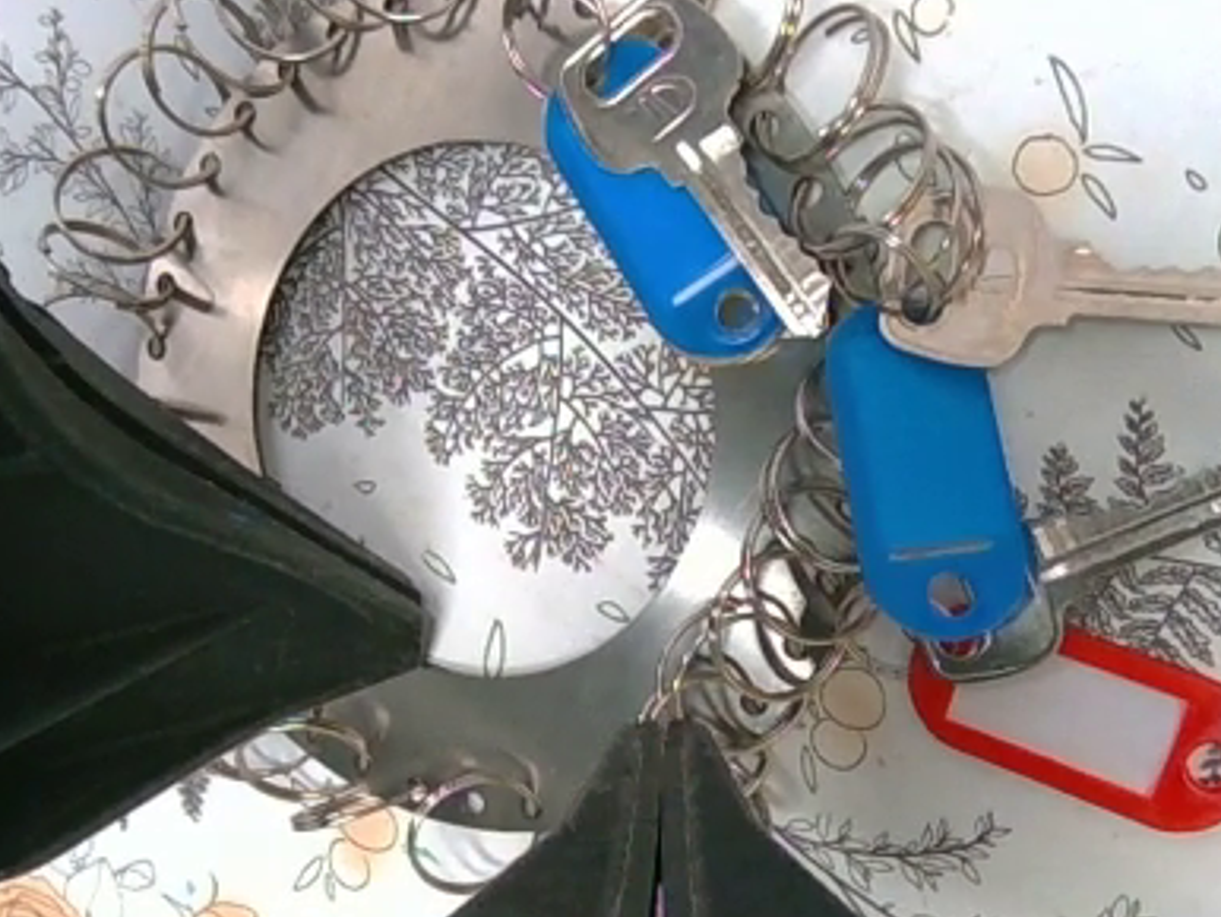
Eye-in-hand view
Does the blue tag at (928, 485) fit in 0.4 inches of space side to side? Yes or no?

no

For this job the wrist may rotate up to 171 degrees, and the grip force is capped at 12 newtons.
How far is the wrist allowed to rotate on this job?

Up to 171 degrees

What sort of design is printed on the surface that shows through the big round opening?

It has dark line drawings of finely branching plants on a pale background.

Roughly how far is the object at (669, 216) from the blue tag at (928, 485) in the actual scene? Use inches. A rough figure will do.

2 inches

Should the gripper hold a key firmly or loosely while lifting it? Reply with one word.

Firmly

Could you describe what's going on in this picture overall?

A flat metal ring with many small wire loops around its edge lies on a pale surface printed with botanical drawings. Keys and colored plastic tags hang from loops on the right side. Dark gripper fingers reach in from the left and the bottom.

